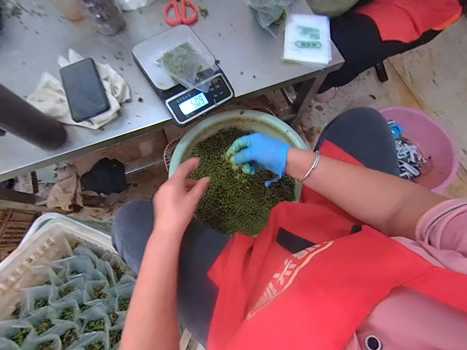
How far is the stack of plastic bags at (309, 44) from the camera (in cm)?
53.1
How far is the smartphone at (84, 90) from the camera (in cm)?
45.7
